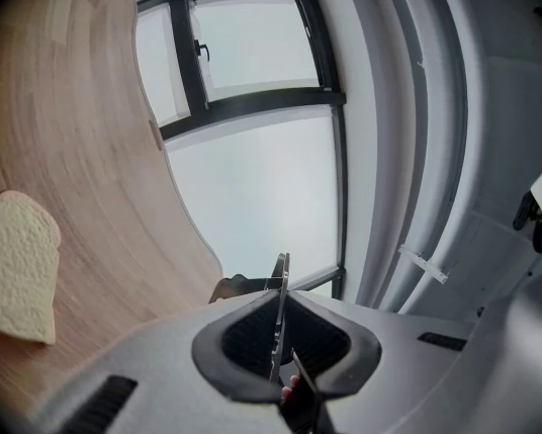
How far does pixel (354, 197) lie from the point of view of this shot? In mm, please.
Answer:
1104 millimeters.
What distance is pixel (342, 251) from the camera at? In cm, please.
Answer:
150.1 centimeters.
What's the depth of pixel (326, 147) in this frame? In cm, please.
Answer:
101.4 centimeters.
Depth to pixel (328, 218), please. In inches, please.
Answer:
51.6 inches.
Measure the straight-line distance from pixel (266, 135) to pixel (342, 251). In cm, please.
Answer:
133.4 centimeters.
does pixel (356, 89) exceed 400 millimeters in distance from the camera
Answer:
Yes.
